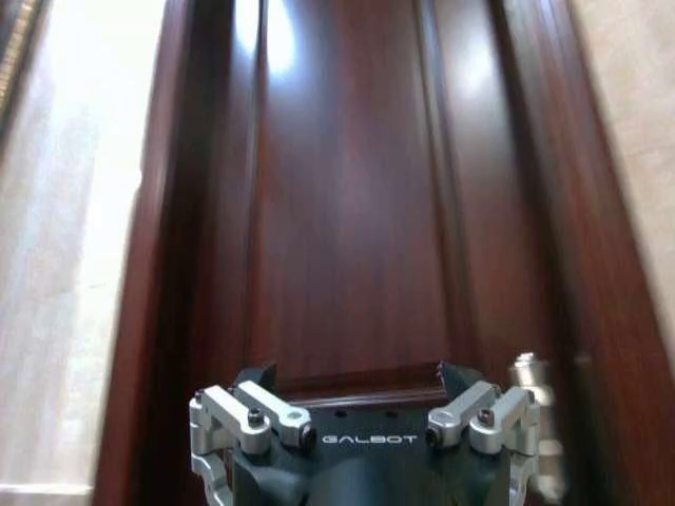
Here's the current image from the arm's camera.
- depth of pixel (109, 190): 0.799m
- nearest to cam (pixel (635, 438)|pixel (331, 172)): Pixel (635, 438)
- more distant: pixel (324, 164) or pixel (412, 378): Pixel (324, 164)
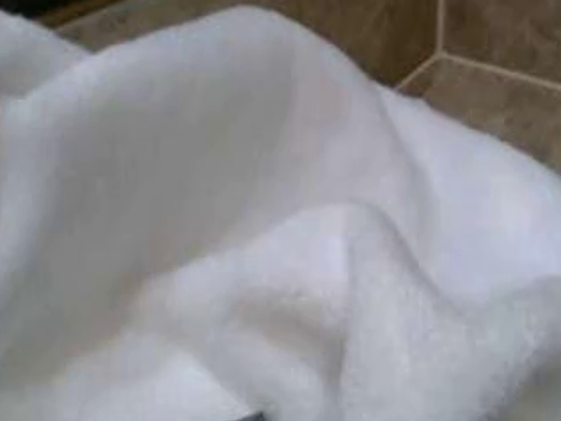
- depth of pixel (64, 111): 0.196m
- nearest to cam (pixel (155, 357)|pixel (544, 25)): Pixel (155, 357)
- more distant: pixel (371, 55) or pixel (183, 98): Pixel (371, 55)
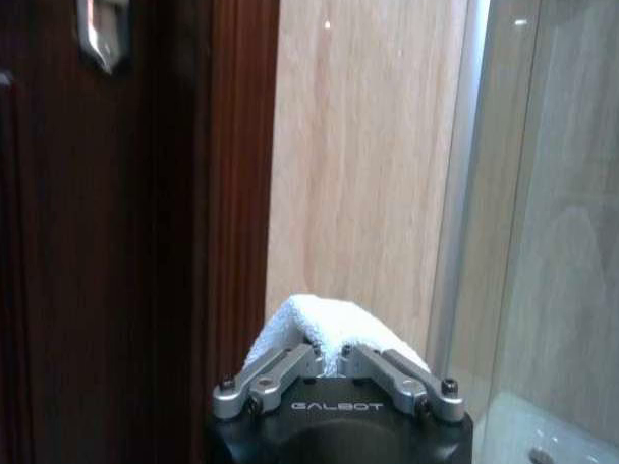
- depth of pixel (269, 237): 0.353m
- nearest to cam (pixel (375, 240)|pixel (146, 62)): Pixel (146, 62)
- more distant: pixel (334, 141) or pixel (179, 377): Pixel (334, 141)
